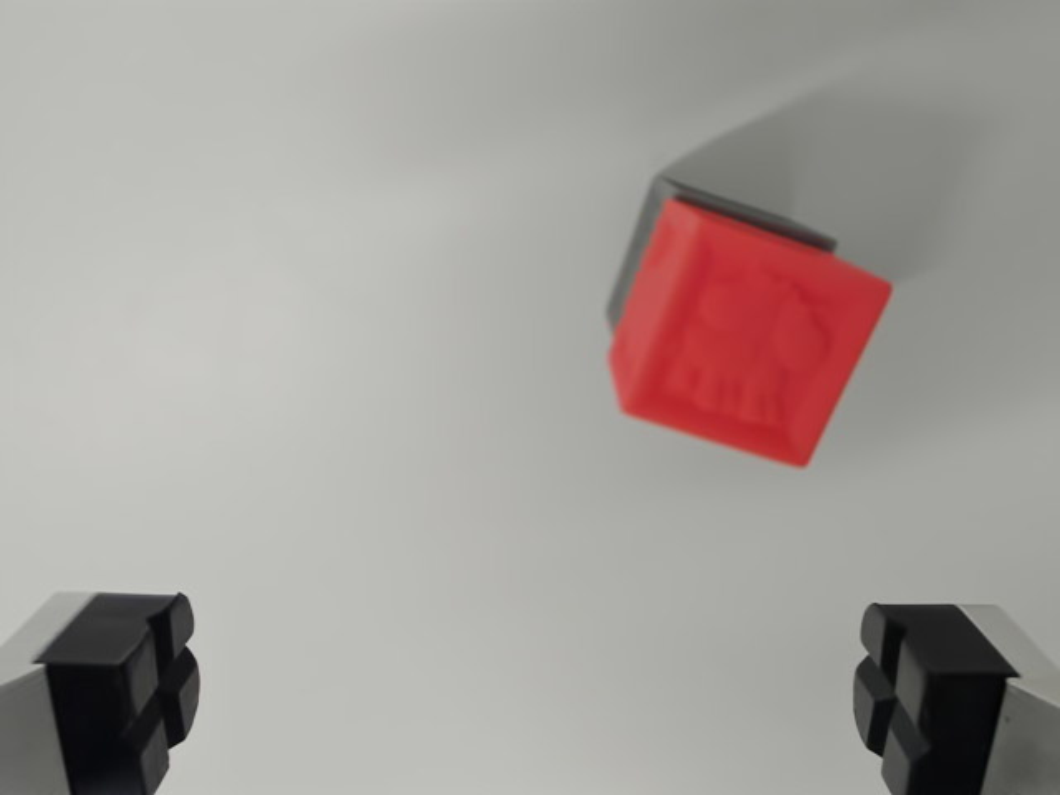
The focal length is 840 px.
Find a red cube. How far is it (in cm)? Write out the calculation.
Location: (746, 327)
Edge pixels: (708, 438), (779, 236)
Span in pixels = √((779 - 708)² + (438 - 236)²) = 214 px
True span ≈ 5.6 cm
Depth = focal length · true span / span in pixels = 840 · 5.6 / 214 = 22.0 cm
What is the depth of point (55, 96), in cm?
30.0
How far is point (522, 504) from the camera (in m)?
0.350
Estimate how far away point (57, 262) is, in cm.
31.8
